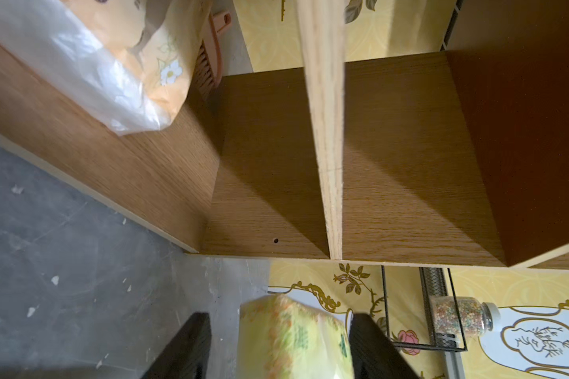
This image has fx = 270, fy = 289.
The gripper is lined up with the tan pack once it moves 0.077 m to the left and 0.095 m up.
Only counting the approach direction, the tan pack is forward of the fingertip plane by 0.069 m.
